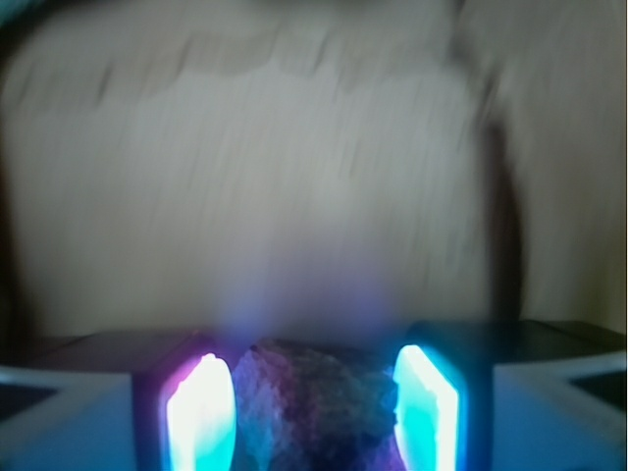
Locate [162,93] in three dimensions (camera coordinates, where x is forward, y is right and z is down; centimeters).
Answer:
(7.3, -3.1, -3.4)

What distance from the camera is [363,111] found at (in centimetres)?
7.3

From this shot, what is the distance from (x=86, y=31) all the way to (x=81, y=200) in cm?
4.2

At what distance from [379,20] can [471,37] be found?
2.3 cm

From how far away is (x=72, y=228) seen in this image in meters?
0.071

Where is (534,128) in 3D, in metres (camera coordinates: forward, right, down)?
(0.073, 0.056, -0.027)

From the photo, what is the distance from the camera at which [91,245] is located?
0.234ft

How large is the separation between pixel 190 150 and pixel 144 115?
0.046 ft

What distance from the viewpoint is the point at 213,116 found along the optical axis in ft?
0.240

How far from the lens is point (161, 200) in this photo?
2.84 inches

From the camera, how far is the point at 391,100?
7.4cm

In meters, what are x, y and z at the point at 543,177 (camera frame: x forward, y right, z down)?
(0.072, 0.057, -0.015)

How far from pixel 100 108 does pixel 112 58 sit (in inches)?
0.50

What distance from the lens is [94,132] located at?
0.072 meters

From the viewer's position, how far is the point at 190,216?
2.83 inches

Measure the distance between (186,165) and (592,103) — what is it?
10.1cm

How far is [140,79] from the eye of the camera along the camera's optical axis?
73 millimetres

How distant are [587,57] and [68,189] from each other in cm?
13.3
